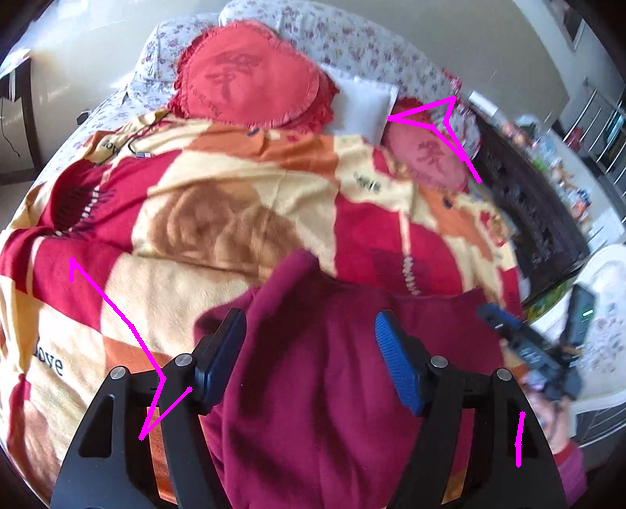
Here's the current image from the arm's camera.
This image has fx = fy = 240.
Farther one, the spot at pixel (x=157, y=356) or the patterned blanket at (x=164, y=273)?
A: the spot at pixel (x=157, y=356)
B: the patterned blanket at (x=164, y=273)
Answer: B
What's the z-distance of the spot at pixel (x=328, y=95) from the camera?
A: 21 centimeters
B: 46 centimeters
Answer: B
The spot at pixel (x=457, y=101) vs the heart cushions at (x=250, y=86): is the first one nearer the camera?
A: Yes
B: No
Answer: B
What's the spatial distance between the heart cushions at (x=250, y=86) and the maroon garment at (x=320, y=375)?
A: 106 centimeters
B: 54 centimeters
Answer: B
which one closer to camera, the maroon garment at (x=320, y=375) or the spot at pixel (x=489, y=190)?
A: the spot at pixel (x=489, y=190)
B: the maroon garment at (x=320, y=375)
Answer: B
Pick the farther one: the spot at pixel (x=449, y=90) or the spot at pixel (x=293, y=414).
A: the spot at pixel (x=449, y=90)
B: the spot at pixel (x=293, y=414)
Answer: A
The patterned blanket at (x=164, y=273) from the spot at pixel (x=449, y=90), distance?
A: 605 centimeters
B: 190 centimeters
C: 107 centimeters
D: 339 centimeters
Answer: C
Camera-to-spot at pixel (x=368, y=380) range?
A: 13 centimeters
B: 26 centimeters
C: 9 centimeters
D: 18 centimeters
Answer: D
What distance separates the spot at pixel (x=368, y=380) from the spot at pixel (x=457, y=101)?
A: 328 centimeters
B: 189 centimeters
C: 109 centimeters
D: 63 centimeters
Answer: C
